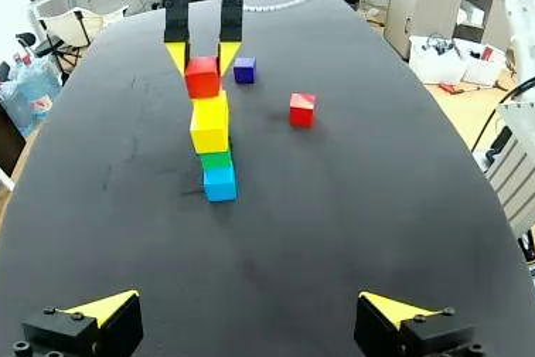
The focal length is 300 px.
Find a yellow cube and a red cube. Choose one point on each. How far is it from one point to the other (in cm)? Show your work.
Yellow cube: at (210, 125), depth ~ 26.5 cm
Red cube: at (203, 78), depth ~ 26.8 cm
Offset in the image plane ~ 4.8 cm
Depth offset = 26.8 - 26.5 = 0.3 cm
Straight-line distance = sqrt(offset in the image plane**2 + depth offset**2) = sqrt(4.8**2 + 0.3**2) = 4.8 cm
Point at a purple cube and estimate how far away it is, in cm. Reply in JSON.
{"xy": [244, 67], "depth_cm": 42.7}
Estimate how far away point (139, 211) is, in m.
0.322
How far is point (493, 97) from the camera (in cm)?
162.6
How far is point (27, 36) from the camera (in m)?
1.564
